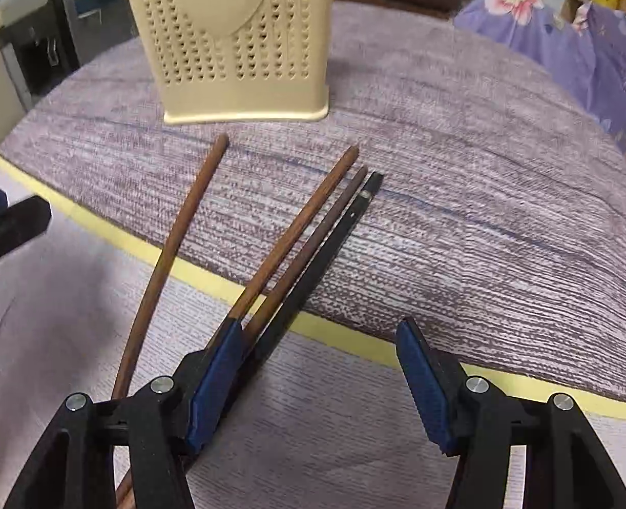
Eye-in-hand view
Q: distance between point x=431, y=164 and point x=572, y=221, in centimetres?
approx. 11.6 centimetres
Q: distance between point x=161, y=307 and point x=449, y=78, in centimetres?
approx. 32.4 centimetres
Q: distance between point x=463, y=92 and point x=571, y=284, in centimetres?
approx. 21.0 centimetres
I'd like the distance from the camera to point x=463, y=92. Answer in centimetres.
approx. 25.3 centimetres
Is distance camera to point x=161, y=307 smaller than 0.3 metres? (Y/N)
Y
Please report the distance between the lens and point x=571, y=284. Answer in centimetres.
approx. 14.0 centimetres
